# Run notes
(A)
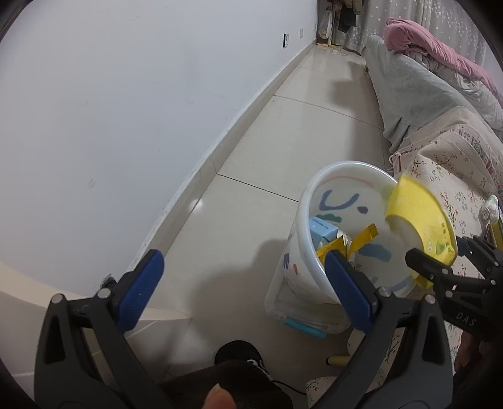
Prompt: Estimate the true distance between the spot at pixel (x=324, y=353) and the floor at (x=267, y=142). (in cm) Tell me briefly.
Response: Straight line: 70.1 cm.

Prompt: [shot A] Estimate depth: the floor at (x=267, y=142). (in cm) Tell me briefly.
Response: Roughly 69.6 cm.

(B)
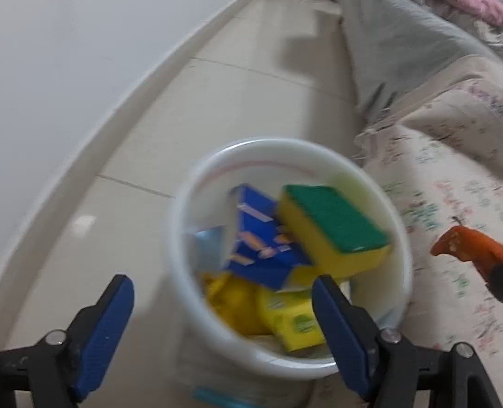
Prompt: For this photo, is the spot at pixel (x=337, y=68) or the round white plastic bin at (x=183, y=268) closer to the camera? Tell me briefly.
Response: The round white plastic bin at (x=183, y=268) sits closer.

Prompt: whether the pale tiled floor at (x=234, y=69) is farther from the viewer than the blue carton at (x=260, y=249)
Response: Yes

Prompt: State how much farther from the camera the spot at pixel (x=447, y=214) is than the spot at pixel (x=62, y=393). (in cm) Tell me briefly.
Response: Something like 17.3 cm.

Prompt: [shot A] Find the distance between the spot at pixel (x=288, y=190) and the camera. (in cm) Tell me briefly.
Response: Looks like 57.8 cm.

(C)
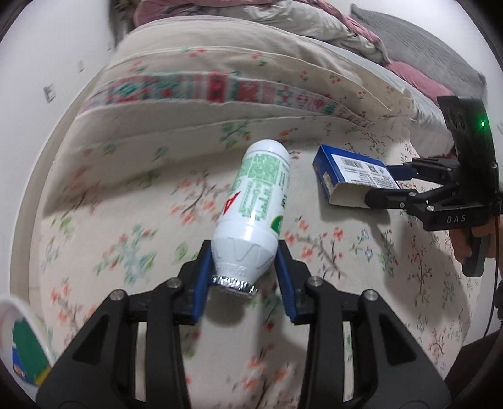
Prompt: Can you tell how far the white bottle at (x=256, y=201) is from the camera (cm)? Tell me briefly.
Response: 11.0 cm from the camera.

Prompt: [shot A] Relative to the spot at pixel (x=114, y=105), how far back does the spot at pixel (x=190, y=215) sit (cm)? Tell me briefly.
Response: 32.1 cm farther.

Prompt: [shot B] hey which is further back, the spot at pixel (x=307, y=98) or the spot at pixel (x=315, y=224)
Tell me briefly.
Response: That would be the spot at pixel (x=307, y=98).

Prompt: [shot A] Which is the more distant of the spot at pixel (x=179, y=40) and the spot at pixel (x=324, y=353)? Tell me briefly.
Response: Looks like the spot at pixel (x=324, y=353).

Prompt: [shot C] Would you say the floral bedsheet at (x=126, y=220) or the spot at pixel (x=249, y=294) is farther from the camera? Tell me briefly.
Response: I think the floral bedsheet at (x=126, y=220).

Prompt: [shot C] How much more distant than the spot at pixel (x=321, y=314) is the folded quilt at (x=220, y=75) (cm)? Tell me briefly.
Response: The folded quilt at (x=220, y=75) is 6.9 cm farther back.

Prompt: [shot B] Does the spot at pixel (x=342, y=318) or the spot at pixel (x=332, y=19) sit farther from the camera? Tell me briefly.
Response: It would be the spot at pixel (x=332, y=19).

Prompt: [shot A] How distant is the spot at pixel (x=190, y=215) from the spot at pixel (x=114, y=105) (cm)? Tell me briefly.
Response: About 37.7 cm.

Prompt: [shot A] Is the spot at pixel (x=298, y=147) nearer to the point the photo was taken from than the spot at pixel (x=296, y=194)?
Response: No

